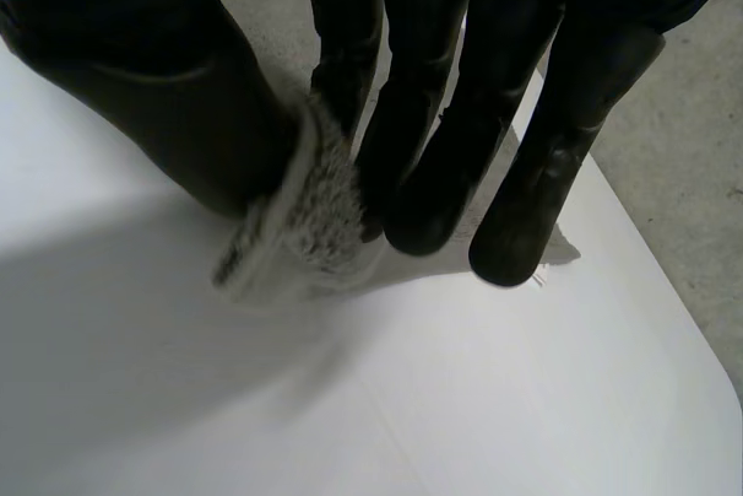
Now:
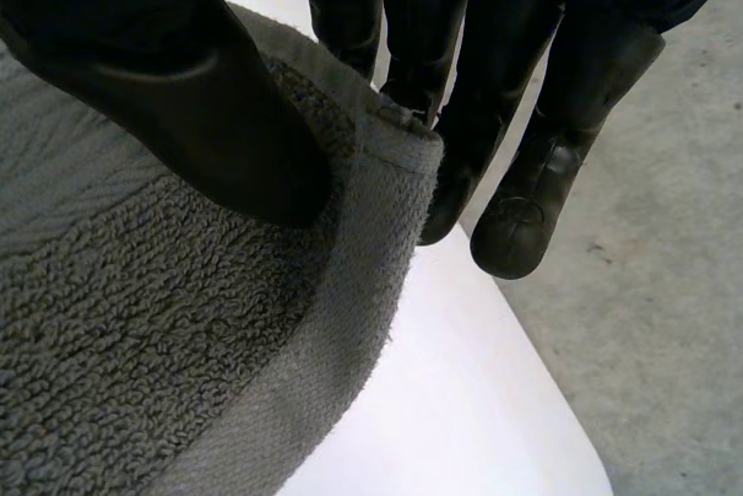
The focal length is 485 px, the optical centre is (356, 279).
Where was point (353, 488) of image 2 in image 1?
[553, 351]
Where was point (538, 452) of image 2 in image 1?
[673, 361]
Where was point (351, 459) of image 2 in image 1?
[550, 335]
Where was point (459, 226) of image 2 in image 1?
[603, 176]
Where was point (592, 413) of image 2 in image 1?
[724, 339]
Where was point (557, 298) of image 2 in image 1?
[695, 238]
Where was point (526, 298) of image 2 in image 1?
[664, 238]
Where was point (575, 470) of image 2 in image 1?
[705, 382]
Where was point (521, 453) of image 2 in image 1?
[659, 358]
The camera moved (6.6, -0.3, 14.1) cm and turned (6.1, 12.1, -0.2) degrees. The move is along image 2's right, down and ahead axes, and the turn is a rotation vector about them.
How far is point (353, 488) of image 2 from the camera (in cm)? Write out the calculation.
Same point in image 1: (553, 351)
Lens distortion: small
Without the rotation = (553, 351) rotated by (-6.1, -12.1, 0.2) degrees = (444, 399)
Shift in x = 444 − 353 = 91 px
Pixels from centre = 444 − 356 = 88 px
Depth = (focal length × move right − pixels from centre × move ahead) / shift = (485 × 6.6 − 88 × 14.1) / 91 = (3201 − 1240.8) / 91 = 1960.2 / 91 = 21.5 cm
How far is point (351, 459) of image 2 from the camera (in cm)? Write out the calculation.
Same point in image 1: (550, 335)
Lens distortion: small
Without the rotation = (550, 335) rotated by (-6.1, -12.1, 0.2) degrees = (441, 384)
Shift in x = 441 − 351 = 90 px
Pixels from centre = 441 − 356 = 85 px
Depth = (focal length × move right − pixels from centre × move ahead) / shift = (485 × 6.6 − 85 × 14.1) / 90 = (3201 − 1198.5) / 90 = 2002.5 / 90 = 22.2 cm
